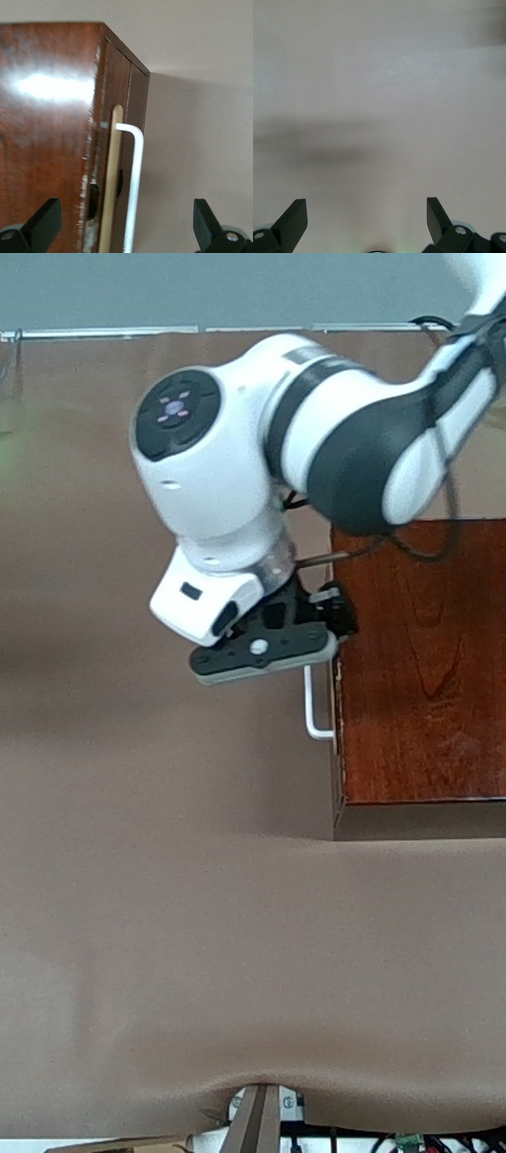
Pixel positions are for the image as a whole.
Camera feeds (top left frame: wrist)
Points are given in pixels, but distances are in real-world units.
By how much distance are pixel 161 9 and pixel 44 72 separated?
0.27 m

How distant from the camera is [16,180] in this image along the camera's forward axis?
0.759 ft

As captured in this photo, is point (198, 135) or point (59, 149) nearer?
point (59, 149)

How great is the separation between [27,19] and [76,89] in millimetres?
368

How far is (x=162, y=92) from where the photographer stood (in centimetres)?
39.6

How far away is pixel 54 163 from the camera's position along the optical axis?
0.713 feet

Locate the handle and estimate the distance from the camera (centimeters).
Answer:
[133, 186], 24.7 centimeters

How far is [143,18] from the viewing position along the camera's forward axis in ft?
1.32

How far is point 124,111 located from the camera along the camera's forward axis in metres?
0.28

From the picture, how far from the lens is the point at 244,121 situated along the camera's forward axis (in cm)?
35.5

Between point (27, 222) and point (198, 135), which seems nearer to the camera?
point (27, 222)

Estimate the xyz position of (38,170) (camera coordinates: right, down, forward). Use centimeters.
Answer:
(-8.4, 4.2, 22.3)

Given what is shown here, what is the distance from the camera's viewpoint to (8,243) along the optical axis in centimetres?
10.5

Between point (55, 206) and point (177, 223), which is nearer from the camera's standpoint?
point (55, 206)

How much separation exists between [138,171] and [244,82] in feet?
0.79

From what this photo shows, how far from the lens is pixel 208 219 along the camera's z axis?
119 millimetres

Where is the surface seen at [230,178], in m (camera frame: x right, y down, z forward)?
(0.171, 0.086, 0.362)

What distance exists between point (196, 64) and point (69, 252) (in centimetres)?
32.5
